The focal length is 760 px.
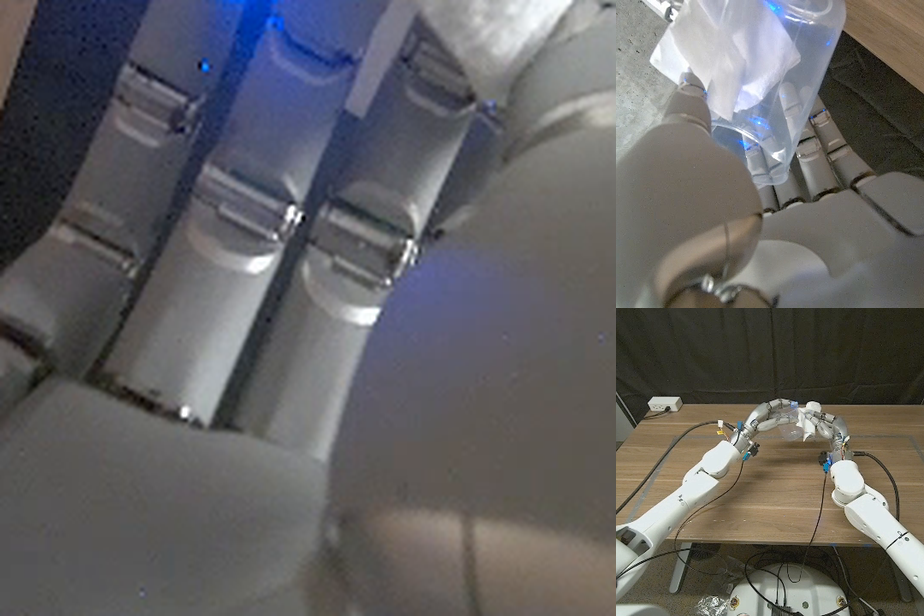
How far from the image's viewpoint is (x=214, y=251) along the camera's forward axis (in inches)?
4.36

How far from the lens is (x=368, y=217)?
114mm

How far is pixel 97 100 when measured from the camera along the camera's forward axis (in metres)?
0.52

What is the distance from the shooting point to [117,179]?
0.11 meters

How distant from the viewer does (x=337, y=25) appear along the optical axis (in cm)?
11.3

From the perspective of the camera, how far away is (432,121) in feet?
0.38

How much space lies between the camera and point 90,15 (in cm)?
50.6

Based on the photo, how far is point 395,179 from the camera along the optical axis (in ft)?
0.37

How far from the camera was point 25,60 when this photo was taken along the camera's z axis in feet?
1.67
